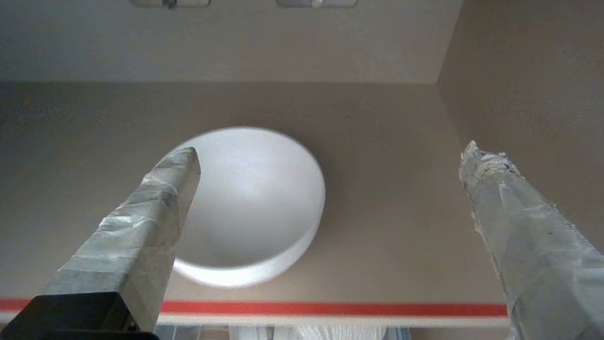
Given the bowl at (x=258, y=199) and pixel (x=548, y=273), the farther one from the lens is the bowl at (x=258, y=199).
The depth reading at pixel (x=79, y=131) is 36 cm.
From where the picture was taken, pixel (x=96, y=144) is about 35 cm away.
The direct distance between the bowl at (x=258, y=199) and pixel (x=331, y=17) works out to 20 cm.
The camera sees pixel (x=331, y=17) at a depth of 36 cm.
